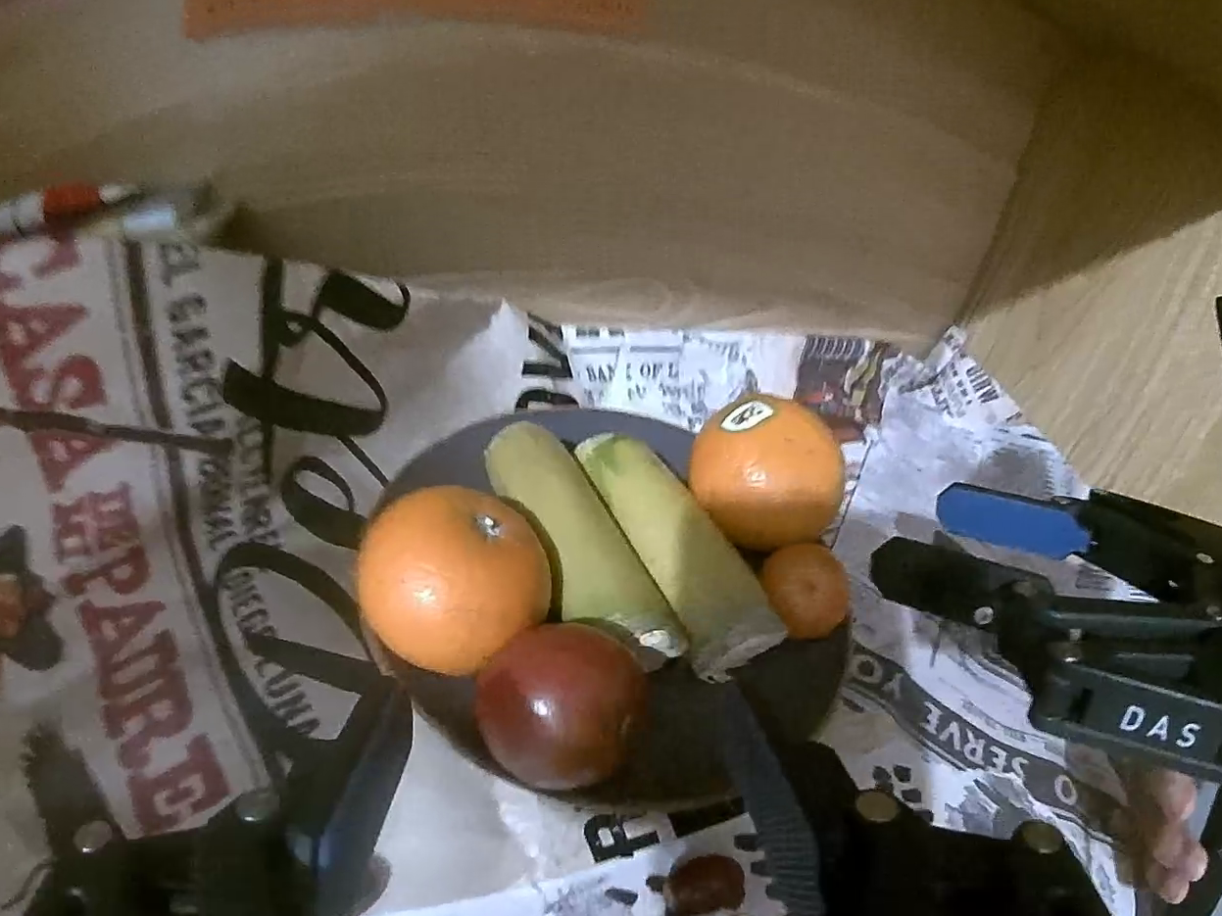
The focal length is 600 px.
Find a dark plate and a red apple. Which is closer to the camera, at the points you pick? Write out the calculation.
Dark plate: at (789, 685), depth ~ 20.8 cm
Red apple: at (560, 702), depth ~ 14.9 cm
Depths: 14.9 < 20.8
Closer to the camera: red apple
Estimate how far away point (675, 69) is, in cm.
22.7
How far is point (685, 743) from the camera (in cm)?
19.2
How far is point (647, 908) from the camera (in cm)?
16.0
